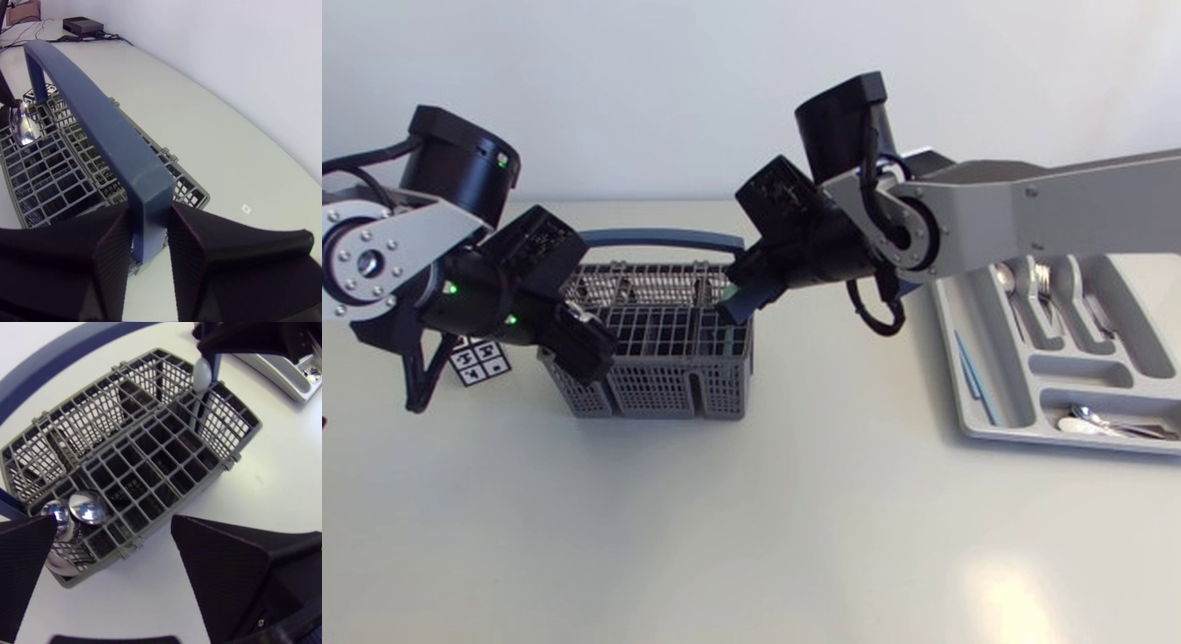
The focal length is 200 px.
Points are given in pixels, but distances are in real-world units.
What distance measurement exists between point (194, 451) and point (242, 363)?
37.8cm

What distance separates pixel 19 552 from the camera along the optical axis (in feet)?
0.197

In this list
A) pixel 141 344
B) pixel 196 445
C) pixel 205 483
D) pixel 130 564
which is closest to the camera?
pixel 205 483

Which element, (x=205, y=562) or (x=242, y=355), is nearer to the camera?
(x=205, y=562)

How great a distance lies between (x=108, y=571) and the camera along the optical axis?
0.231m

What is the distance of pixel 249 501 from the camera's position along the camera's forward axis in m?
0.266

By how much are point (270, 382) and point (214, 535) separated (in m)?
0.441

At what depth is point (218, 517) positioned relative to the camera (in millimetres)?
259

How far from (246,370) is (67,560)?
47.5 centimetres

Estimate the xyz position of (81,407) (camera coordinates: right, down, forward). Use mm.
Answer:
(-75, -74, 175)

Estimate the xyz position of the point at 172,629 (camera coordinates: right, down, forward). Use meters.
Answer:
(0.026, 0.178, 0.202)

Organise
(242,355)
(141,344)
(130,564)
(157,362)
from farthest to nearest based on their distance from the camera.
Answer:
(141,344) > (242,355) > (130,564) > (157,362)

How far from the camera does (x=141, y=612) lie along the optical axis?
211 millimetres

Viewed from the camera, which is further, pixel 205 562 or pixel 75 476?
pixel 75 476

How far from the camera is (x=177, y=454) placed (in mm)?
166

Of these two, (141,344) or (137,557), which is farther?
(141,344)

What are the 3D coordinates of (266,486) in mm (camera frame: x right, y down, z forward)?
(160, 8, 273)

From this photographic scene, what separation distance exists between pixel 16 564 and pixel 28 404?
1.437 feet

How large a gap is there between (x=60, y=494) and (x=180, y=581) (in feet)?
0.570

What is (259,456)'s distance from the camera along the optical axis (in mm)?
293

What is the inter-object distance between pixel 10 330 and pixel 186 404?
0.514m

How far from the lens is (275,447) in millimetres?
299

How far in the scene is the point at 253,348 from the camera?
0.316 feet
